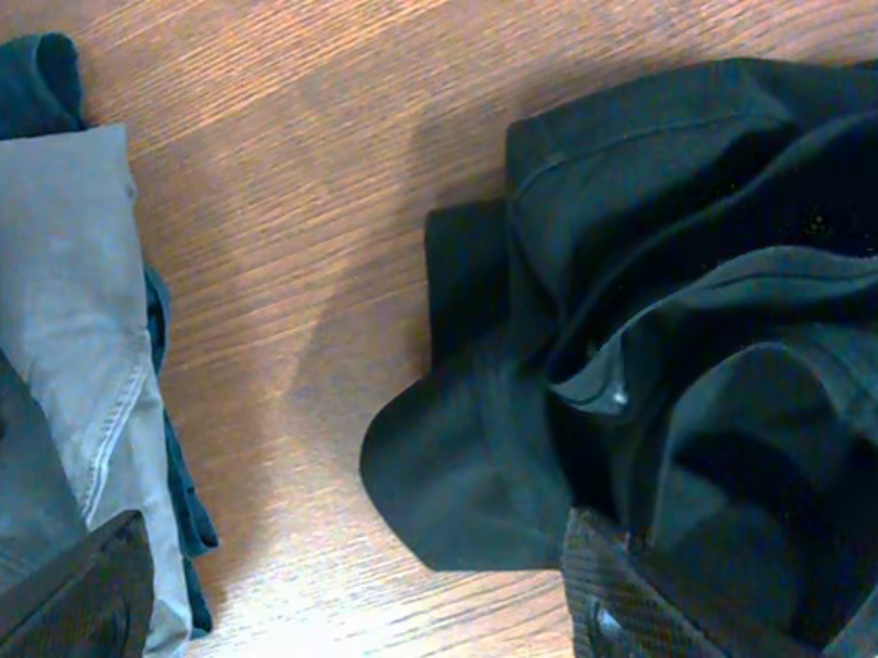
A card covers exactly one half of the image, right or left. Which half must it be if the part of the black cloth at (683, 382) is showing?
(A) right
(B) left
B
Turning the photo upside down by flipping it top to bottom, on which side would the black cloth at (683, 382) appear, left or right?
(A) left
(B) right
B
